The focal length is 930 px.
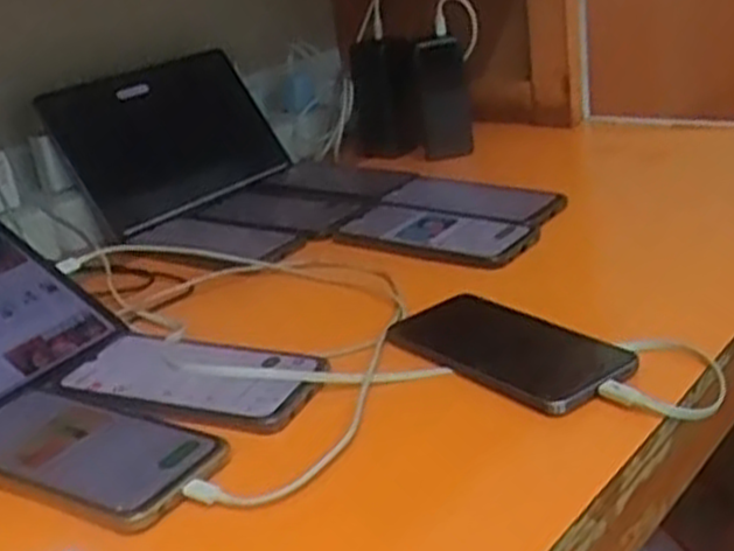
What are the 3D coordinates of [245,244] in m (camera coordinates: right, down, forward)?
(-0.108, -0.028, 0.836)

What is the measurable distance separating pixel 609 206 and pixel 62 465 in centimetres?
85.9

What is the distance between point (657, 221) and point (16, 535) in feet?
3.015

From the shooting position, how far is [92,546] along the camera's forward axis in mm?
466

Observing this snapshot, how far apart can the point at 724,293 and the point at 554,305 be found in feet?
0.934

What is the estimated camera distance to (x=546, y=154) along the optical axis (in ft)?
3.800

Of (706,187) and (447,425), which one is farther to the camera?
(706,187)

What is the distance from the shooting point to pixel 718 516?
3.722ft

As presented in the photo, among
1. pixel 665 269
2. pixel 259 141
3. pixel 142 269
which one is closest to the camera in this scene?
pixel 142 269

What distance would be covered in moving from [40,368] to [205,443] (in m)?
0.169

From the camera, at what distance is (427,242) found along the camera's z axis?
76.8 cm

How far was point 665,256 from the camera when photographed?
1.259m

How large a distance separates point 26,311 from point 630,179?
2.427ft

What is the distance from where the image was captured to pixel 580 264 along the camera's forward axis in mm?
1370

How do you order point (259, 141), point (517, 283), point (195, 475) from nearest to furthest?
point (195, 475) < point (259, 141) < point (517, 283)

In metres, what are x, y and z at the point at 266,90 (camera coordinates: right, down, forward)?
(-0.119, -0.219, 1.108)

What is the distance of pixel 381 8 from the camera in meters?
1.059

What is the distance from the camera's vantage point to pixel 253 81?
1096 millimetres

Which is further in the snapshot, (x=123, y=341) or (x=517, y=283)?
(x=517, y=283)

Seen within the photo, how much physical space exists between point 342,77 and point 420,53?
0.351ft

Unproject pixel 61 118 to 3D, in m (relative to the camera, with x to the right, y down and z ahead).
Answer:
(-0.290, -0.149, 0.895)

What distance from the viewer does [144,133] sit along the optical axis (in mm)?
947

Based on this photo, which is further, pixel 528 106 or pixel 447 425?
pixel 528 106
